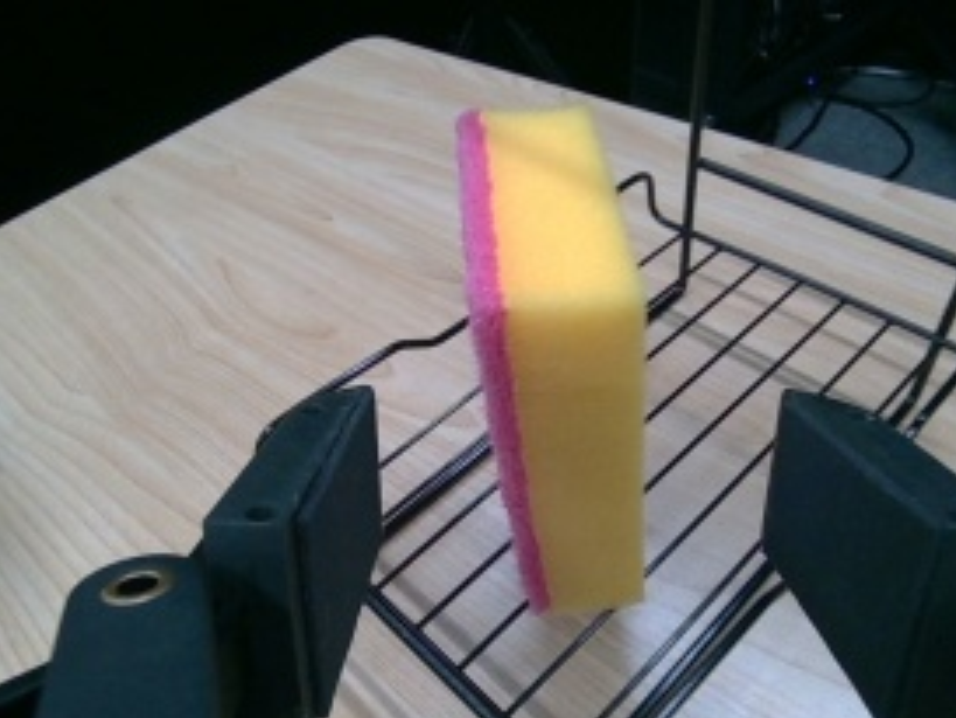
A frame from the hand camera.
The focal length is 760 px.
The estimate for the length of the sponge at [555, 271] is 12.1 cm.
